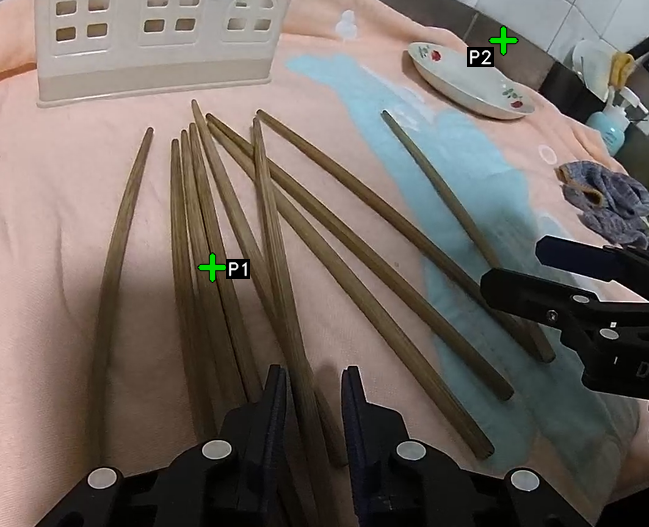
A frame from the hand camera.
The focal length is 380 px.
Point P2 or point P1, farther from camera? point P2
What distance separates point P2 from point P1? about 63.4 centimeters
